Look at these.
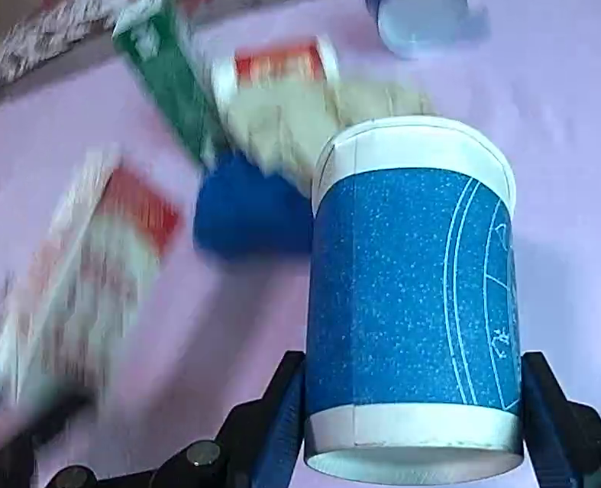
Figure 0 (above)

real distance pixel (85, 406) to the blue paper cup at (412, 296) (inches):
6
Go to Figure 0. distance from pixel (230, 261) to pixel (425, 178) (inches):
7
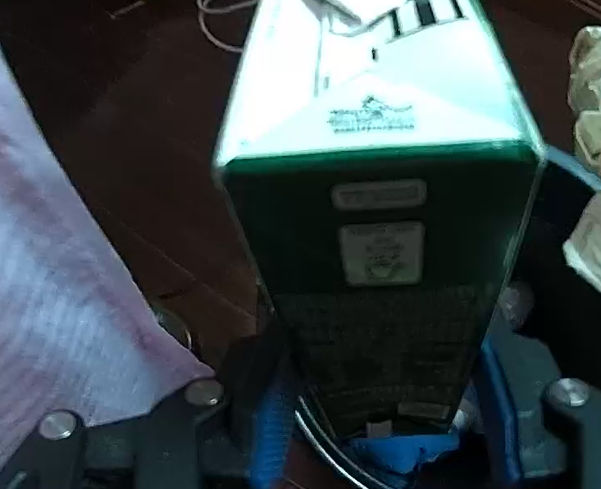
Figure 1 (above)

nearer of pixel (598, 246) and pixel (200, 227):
pixel (598, 246)
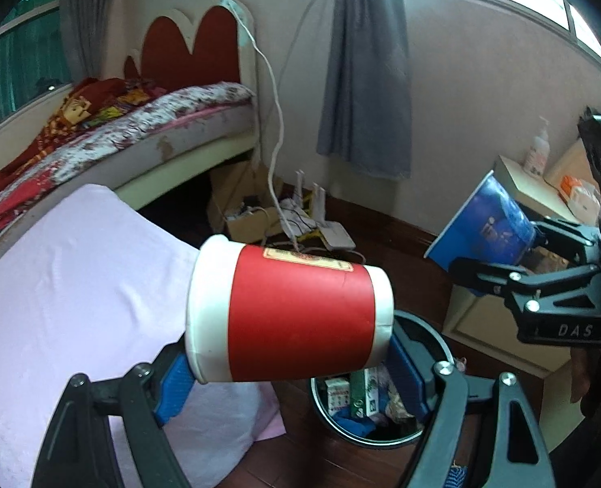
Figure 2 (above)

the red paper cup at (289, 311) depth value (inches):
3
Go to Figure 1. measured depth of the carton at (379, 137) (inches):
2
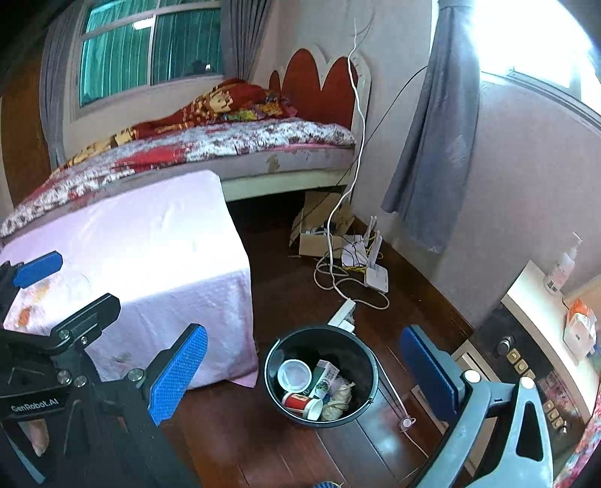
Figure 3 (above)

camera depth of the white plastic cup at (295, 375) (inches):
21
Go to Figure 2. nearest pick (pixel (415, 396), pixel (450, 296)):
pixel (415, 396)
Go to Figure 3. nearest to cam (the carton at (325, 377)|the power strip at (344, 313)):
carton
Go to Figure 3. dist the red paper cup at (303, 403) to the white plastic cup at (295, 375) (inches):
3
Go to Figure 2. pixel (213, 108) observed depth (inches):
30
